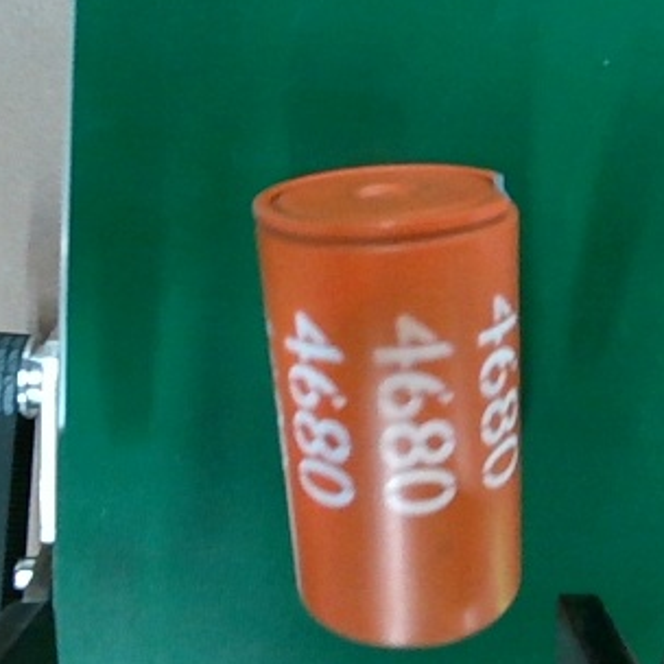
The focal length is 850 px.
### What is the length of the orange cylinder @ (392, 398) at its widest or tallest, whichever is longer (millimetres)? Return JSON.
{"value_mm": 86}

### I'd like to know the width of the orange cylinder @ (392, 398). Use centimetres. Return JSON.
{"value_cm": 4.2}

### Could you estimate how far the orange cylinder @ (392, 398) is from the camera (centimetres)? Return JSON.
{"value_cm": 13.5}

